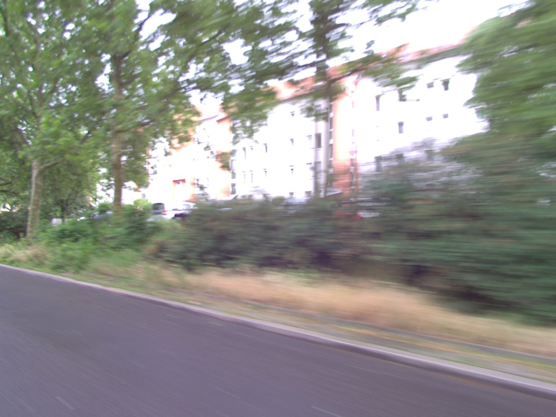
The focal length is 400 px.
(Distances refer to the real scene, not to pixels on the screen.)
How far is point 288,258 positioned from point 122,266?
14.2 feet

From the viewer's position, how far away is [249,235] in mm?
7231

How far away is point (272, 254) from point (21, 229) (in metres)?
16.6

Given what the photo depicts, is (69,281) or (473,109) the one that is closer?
(473,109)

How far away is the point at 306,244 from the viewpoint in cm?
687

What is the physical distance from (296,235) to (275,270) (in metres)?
1.18

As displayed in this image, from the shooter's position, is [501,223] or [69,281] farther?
[69,281]

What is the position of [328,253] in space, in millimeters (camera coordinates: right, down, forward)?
(885, 758, 6981)

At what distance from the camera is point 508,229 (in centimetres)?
460

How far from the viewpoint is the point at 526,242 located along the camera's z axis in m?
4.40

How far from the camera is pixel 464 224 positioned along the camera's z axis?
195 inches

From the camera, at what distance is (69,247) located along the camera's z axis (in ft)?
37.9

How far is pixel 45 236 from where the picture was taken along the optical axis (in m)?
12.9

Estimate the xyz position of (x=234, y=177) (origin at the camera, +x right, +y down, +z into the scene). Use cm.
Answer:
(-520, -359, 4855)

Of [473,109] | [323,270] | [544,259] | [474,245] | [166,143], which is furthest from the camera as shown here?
[166,143]

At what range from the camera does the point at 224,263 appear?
8287 mm

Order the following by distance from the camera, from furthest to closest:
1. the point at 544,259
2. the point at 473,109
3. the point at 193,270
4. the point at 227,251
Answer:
1. the point at 193,270
2. the point at 227,251
3. the point at 473,109
4. the point at 544,259

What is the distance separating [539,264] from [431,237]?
1.42 metres

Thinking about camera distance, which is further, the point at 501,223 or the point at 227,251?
the point at 227,251

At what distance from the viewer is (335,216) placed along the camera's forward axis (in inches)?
251

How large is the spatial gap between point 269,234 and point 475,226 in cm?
346

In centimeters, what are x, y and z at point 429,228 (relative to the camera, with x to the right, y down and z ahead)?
(200, 25, 527)

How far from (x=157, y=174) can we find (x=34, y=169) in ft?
16.7
